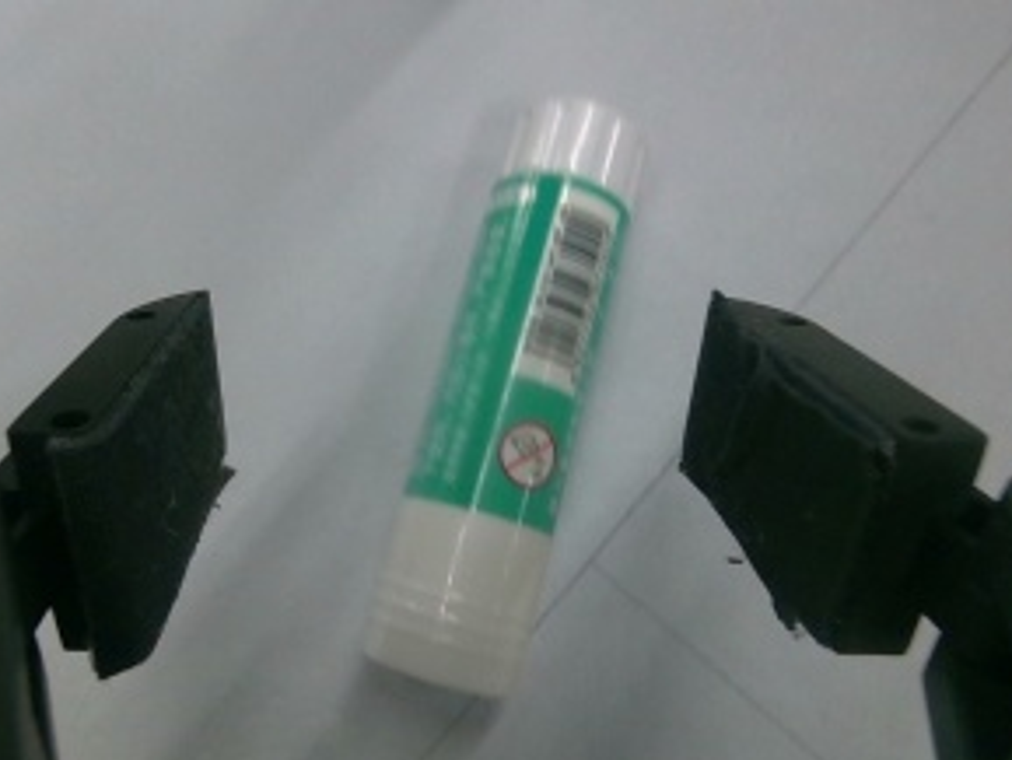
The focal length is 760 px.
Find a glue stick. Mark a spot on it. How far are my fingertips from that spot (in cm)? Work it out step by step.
Where the fingertips would meet: pixel (439, 386), depth ≈ 10.8 cm
Glue stick: pixel (460, 583), depth ≈ 11.2 cm
Forward = object depth − fingertip depth = 11.2 − 10.8 = 0.4 cm
Right of the fingertips ≈ 0.3 cm
Down from the fingertips ≈ 2.9 cm
Distance = √(forward² + right² + down²) = √(0.4² + 0.3² + 2.9²) = 2.9 cm
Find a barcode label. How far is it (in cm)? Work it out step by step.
Position in the image: (583, 232)
Opposite edges: (550, 363), (591, 214)
Size in the image = √((591 − 550)² + (363 − 214)²) = 155 px
Real size ≈ 2.6 cm
Depth = focal length × real size / size in the image = 760 × 2.6 / 155 = 12.7 cm
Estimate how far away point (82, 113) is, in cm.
15.4
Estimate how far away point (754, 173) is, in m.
0.15
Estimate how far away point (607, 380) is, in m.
0.14
